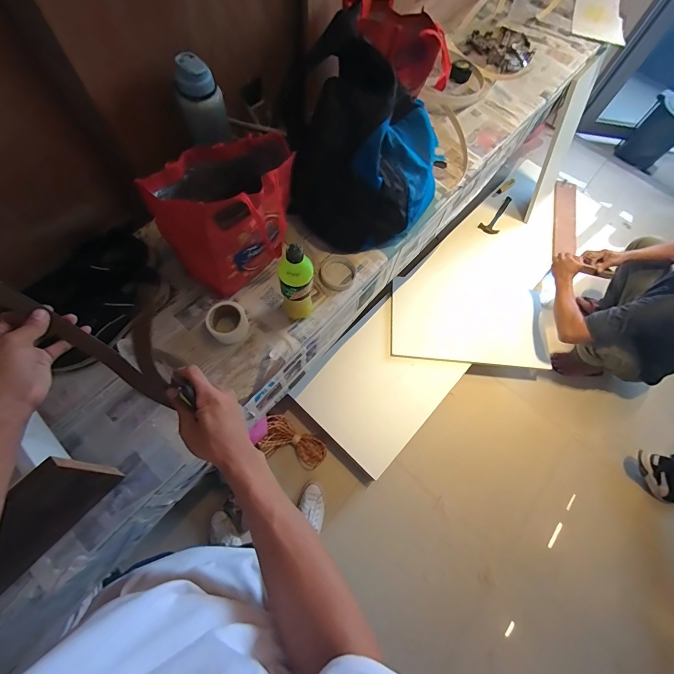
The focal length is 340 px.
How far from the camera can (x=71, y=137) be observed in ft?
2.134

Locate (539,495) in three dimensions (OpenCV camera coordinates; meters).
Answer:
(0.802, 0.627, 1.326)

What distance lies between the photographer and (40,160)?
2.001ft

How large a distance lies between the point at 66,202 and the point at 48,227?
0.070m

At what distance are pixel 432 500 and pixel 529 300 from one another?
3.367 ft

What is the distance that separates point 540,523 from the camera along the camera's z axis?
132.2 cm

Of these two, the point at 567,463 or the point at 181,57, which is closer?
the point at 181,57

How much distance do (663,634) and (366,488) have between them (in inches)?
47.69

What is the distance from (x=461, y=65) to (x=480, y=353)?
109.0 cm

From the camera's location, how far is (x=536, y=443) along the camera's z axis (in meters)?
1.436

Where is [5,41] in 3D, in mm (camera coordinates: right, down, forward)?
(-413, -369, 418)

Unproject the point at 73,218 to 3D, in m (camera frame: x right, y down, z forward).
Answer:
(-0.613, -0.276, 0.780)

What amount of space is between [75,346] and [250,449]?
0.887ft

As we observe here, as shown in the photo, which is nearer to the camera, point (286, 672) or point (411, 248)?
point (286, 672)

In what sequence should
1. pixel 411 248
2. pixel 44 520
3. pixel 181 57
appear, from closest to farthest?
pixel 44 520 → pixel 181 57 → pixel 411 248

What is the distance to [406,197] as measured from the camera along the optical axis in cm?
76.7

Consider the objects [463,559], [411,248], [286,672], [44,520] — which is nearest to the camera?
[286,672]

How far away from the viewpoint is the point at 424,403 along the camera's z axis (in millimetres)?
1358

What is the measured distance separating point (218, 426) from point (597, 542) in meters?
1.701

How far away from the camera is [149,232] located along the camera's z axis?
2.707 ft

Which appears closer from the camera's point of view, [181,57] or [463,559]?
[181,57]

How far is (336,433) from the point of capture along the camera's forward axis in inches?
54.52

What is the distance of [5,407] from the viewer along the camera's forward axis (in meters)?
0.365
